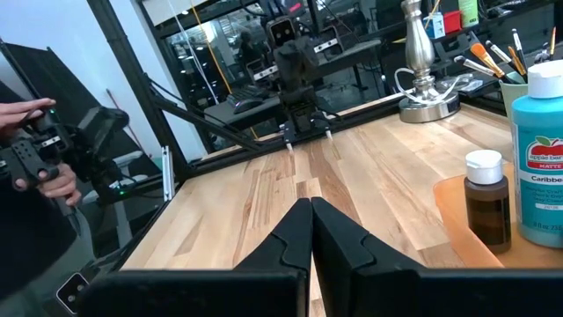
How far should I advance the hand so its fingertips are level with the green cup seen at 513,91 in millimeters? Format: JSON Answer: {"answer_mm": 270}
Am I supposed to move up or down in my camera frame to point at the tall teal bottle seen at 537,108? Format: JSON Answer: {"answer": "up"}
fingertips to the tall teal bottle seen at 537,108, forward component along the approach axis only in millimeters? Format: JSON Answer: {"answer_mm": 123}
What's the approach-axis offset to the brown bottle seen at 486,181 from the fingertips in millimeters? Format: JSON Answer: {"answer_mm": 128}
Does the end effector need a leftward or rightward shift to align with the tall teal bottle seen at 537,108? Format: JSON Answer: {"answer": "right"}
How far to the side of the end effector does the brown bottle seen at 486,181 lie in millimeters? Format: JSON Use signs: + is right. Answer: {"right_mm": 162}
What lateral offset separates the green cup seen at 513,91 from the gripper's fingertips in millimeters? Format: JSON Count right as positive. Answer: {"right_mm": 274}
